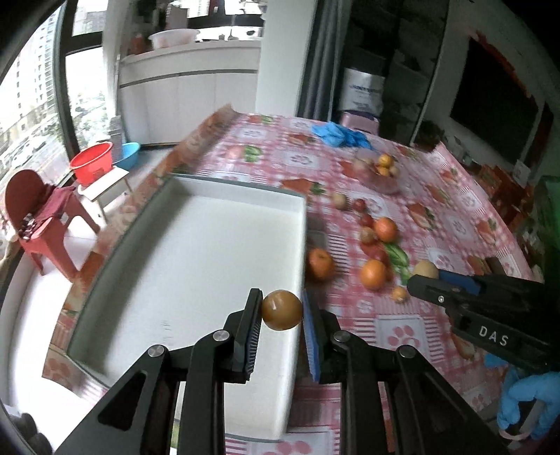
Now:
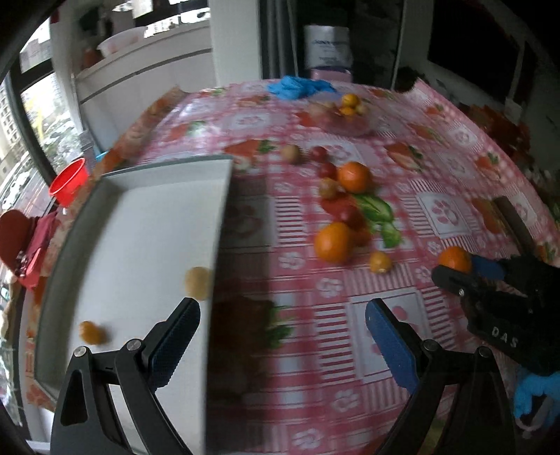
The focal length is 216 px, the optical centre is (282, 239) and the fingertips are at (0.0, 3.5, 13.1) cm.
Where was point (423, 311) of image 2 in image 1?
[424, 332]
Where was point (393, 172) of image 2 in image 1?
[411, 229]
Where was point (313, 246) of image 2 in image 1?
[354, 276]
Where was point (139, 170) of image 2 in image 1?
[211, 181]
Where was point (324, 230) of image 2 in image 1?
[365, 265]
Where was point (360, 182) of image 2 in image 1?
[390, 234]
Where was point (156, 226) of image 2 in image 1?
[229, 238]
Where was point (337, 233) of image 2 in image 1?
[377, 269]
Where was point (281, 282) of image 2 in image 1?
[332, 298]
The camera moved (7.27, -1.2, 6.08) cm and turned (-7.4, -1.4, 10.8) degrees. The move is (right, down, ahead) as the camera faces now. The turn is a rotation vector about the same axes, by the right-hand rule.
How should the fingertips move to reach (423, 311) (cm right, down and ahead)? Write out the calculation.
In image 1: (424, 332)
Lens distortion: too large to triangulate
Estimated depth ≈ 15.7 cm
Right of the camera ≈ 12.7 cm
Down from the camera ≈ 6.5 cm
Offset = (right, down, depth) − fingertips = (12.7, 6.5, 15.7) − (0.0, 3.5, 13.1) = (12.7, 3.0, 2.6) cm
Between the fingers? no
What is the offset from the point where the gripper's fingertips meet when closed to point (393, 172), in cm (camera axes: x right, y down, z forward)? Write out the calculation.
In image 1: (411, 229)
Lens distortion: too large to triangulate
Estimated depth ≈ 26.6 cm
Right of the camera ≈ 15.7 cm
Down from the camera ≈ -9.4 cm
Offset = (right, down, depth) − fingertips = (15.7, -9.4, 26.6) − (0.0, 3.5, 13.1) = (15.7, -12.9, 13.5) cm
Between the fingers? no
